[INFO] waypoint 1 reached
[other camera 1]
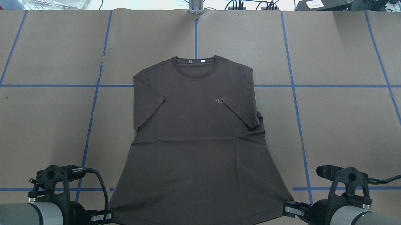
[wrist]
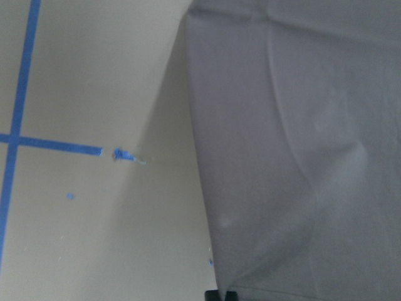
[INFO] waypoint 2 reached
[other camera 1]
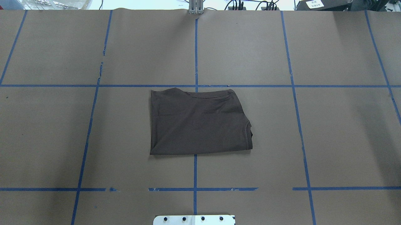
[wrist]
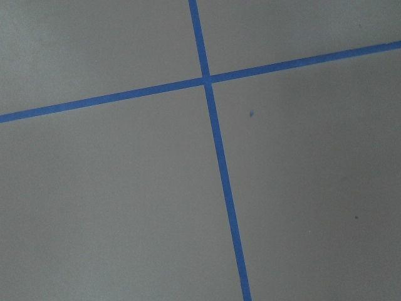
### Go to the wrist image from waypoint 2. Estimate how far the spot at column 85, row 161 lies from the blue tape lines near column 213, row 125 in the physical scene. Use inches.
Approx. 6.7 in

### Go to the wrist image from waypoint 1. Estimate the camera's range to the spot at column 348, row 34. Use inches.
Approx. 13.4 in

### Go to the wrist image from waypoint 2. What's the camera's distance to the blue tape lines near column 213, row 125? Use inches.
Approx. 14.5 in

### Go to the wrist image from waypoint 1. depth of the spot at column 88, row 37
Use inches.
Approx. 12.8 in

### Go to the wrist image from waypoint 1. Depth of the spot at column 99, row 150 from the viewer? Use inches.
Approx. 13.1 in

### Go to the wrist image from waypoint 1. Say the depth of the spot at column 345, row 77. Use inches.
Approx. 13.3 in

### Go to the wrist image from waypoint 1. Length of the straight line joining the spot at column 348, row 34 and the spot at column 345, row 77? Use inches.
Approx. 2.0 in

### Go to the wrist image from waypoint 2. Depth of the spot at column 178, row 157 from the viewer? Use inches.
Approx. 14.5 in

